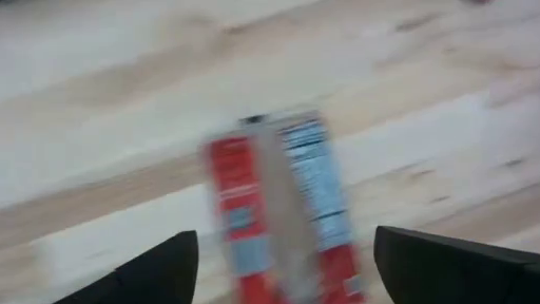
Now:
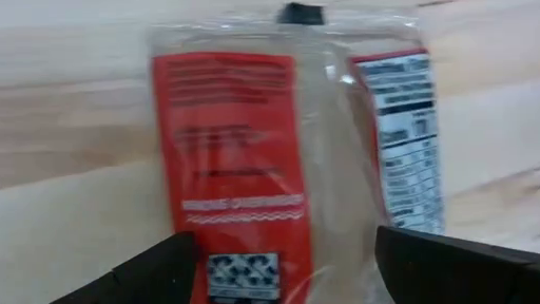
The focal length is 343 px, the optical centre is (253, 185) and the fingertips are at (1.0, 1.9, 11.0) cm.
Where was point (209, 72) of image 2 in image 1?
[217, 148]
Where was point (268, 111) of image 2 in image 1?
[239, 156]
